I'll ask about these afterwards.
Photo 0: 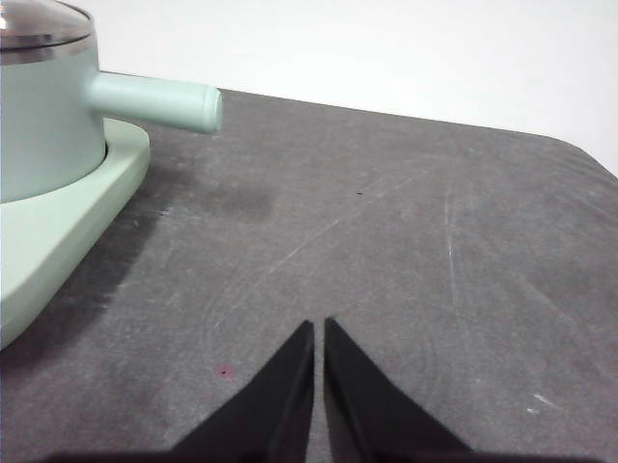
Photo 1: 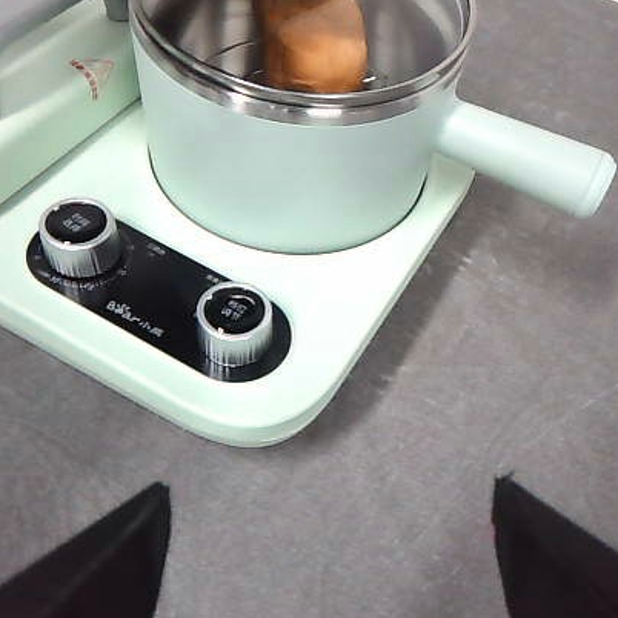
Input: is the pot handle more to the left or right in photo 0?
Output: left
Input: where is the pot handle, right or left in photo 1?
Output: right
